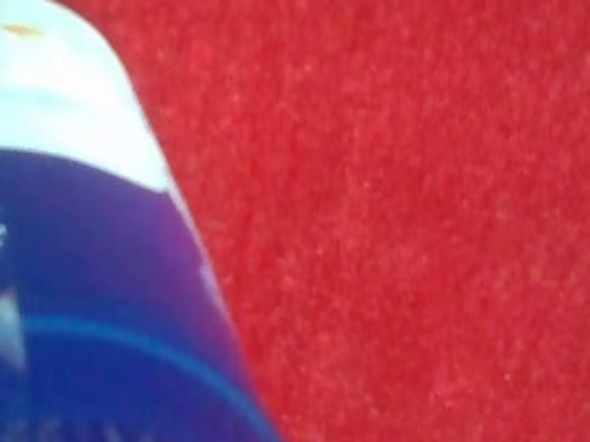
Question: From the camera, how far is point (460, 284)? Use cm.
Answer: ~27.8 cm

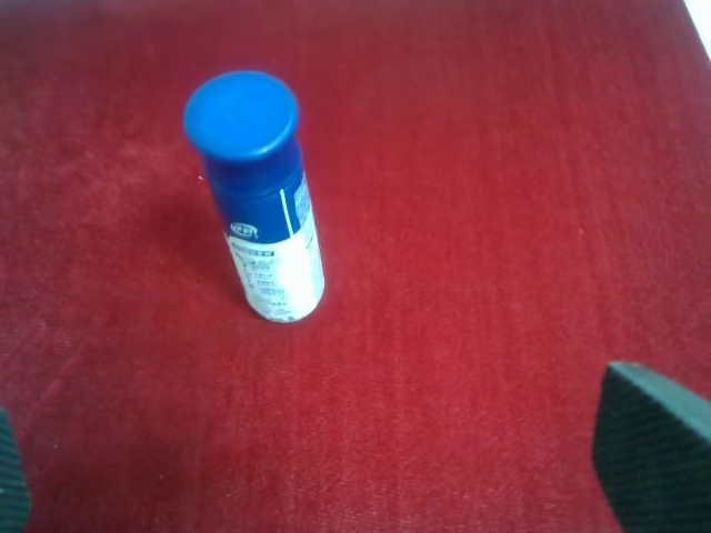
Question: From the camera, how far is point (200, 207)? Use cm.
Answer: ~48.4 cm

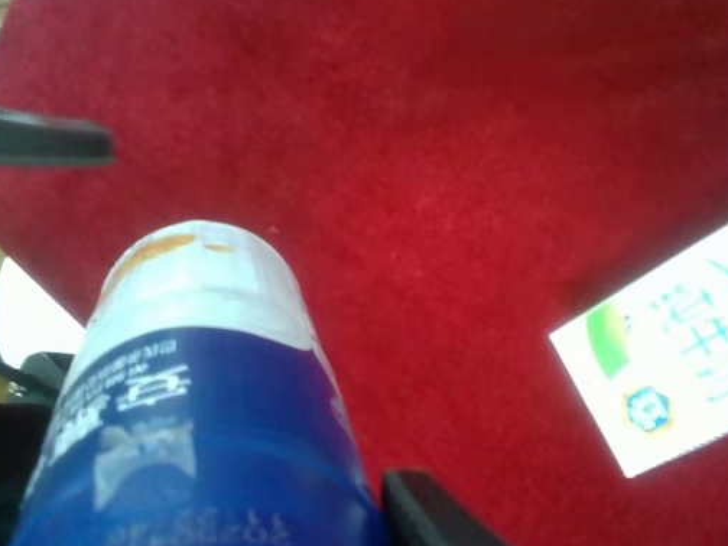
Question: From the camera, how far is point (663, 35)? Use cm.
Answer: ~38.3 cm

